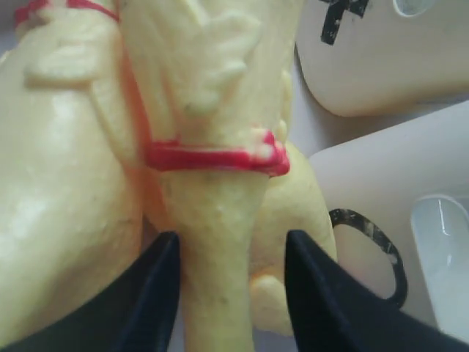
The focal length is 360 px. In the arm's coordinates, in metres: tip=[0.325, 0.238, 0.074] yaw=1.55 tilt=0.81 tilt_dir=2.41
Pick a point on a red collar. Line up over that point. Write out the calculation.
Red collar: pixel (216, 155)
Going straight down, the gripper lands at: (238, 261)
Error right in the picture ~ -0.020 m
Error up in the picture ~ 0.030 m
Picture right, in the arm's axes = (cos(yaw), sin(yaw)) = (cos(1.55), sin(1.55)) = (0.021, 1.000)
Picture up, in the arm's axes = (-sin(yaw), cos(yaw)) = (-1.000, 0.021)
Move = error right * picture right + error up * picture up = -0.020 * (0.021, 1.000) + 0.030 * (-1.000, 0.021) = (-0.030, -0.019) m
Goal = tip + move = (0.325, 0.238) + (-0.030, -0.019) = (0.295, 0.219) m
Length of the move = sqrt((-0.030)**2 + (-0.019)**2) = 0.036 m
Lined up to begin with (within 0.02 m)? 0.036 >= 0.02, so no
